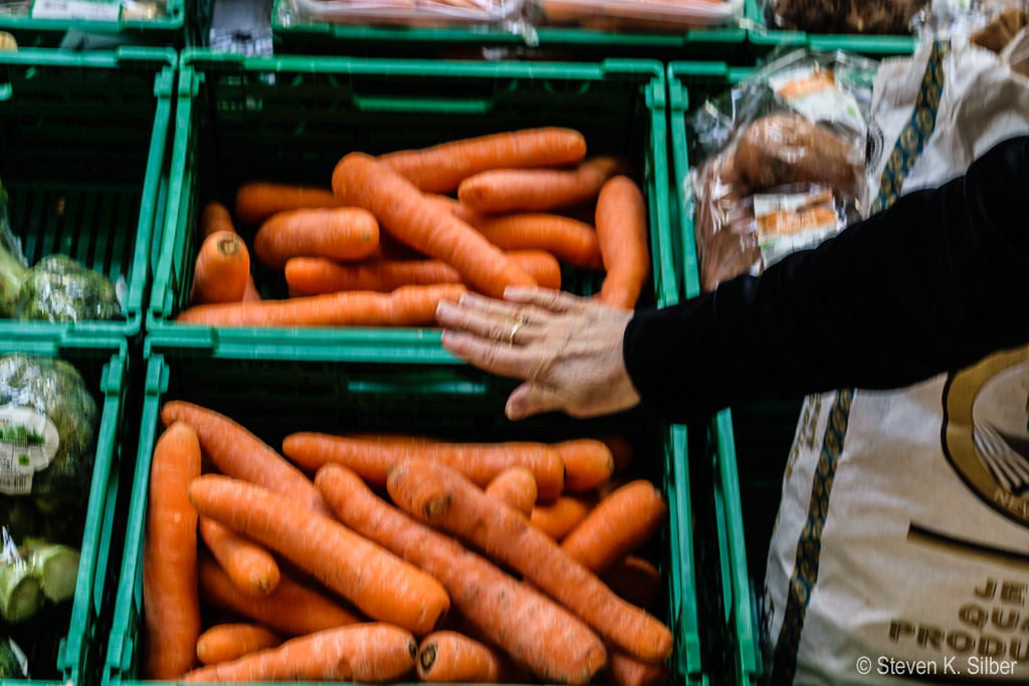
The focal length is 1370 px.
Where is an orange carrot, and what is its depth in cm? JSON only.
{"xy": [333, 308], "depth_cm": 100.7}
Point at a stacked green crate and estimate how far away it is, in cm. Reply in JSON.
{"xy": [385, 121], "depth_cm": 109.1}
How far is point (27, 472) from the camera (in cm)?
89.5
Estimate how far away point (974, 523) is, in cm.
80.0
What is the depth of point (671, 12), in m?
1.09
